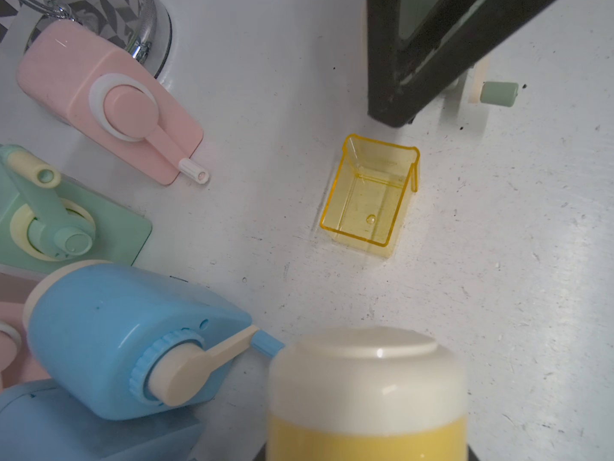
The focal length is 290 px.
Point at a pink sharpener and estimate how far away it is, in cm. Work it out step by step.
Position in the image: (84, 79)
Endpoints: (98, 143), (146, 71)
Apparent span = sqrt((146 - 98)**2 + (143 - 71)**2) = 87 px
True span ~ 5.3 cm
Distance from the camera = focal length * true span / apparent span = 290 * 5.3 / 87 = 17.7 cm
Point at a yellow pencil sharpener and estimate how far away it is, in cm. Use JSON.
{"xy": [375, 180], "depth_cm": 20.3}
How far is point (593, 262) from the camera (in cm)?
16.9
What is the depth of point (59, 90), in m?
0.166
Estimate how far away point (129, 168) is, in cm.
25.3
